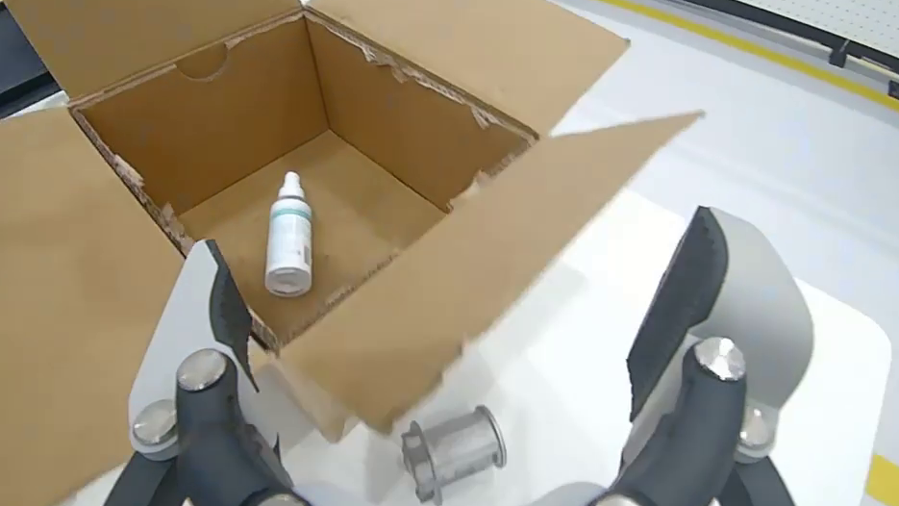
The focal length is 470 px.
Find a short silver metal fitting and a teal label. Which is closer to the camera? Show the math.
Short silver metal fitting: at (451, 454), depth ≈ 31.7 cm
Teal label: at (288, 246), depth ≈ 40.5 cm
Compare the depths: 31.7 < 40.5
Closer: short silver metal fitting
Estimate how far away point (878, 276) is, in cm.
121.4
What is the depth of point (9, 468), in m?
0.176
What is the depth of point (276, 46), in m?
0.468
